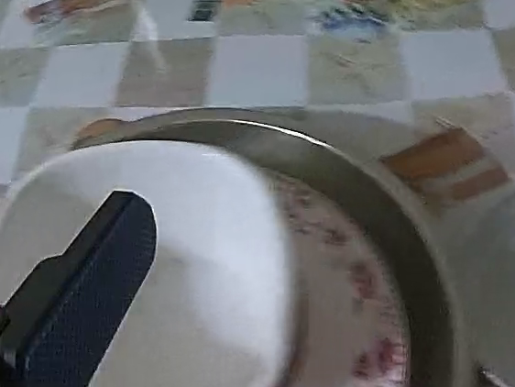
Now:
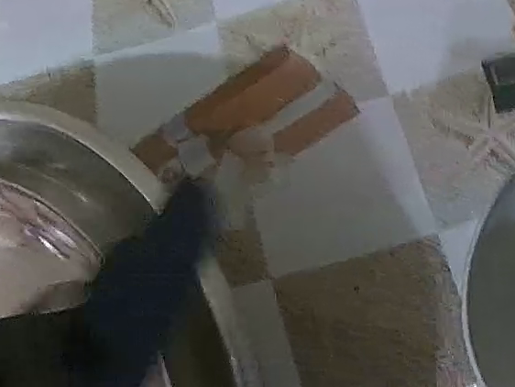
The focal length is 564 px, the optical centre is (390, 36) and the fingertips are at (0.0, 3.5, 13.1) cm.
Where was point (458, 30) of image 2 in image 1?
out of view
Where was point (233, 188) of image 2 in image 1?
[417, 216]
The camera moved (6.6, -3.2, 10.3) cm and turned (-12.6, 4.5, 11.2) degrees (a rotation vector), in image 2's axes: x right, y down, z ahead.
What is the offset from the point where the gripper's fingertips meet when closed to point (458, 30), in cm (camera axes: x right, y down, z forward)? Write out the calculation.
Match in image 1: out of view, so can't triangulate
Depth by eye ≈ 25.2 cm
Right of the camera = (x − centre x) × depth ÷ focal length = (458 − 390) × 25.2 ÷ 564 = 3.0 cm
Down from the camera = (y − centre y) × depth ÷ focal length = (30 − 36) × 25.2 ÷ 564 = -0.3 cm
Offset = (right, down, depth) − fingertips = (3.0, -0.3, 25.2) − (0.0, 3.5, 13.1) = (3.0, -3.8, 12.1) cm
If I closed now, would that point be between the fingertips? no
